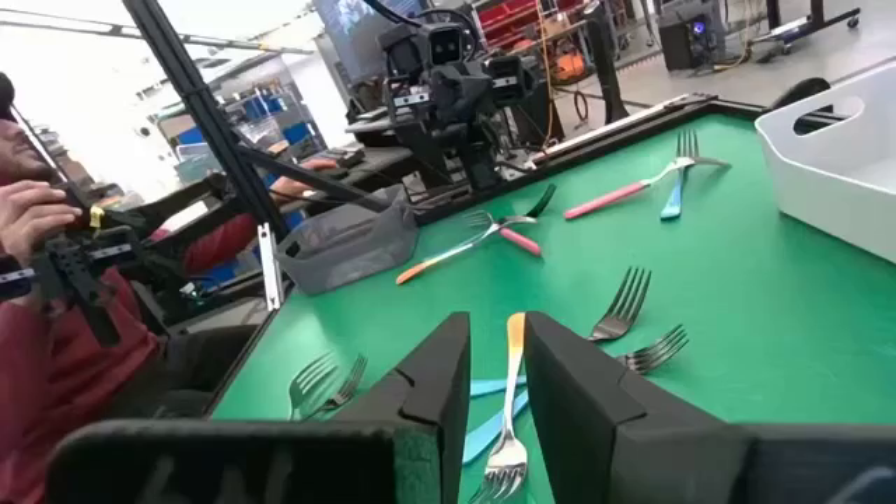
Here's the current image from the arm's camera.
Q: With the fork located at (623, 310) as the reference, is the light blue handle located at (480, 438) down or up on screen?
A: Down
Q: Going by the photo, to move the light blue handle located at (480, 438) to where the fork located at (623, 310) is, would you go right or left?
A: Right
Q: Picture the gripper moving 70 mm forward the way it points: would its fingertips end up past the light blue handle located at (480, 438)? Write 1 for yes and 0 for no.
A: 0
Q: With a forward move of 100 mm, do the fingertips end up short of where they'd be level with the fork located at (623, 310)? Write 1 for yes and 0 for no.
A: 1
